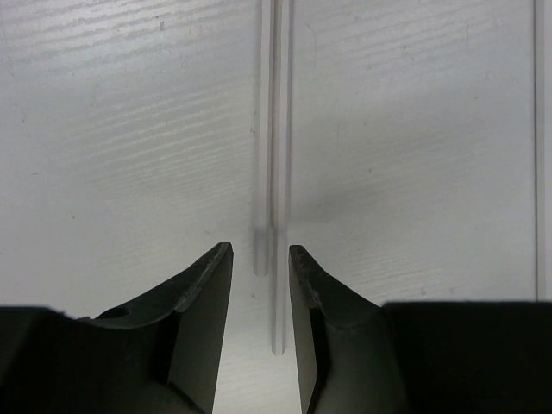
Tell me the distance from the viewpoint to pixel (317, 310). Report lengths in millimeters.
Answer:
approx. 76 millimeters
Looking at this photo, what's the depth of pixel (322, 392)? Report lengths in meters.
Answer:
approx. 0.071 meters
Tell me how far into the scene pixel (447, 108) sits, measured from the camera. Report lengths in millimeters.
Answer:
approx. 155 millimeters
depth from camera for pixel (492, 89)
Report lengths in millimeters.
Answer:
approx. 153 millimeters
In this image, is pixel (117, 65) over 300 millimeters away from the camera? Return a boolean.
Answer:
false
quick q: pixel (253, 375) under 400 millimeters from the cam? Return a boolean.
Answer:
true
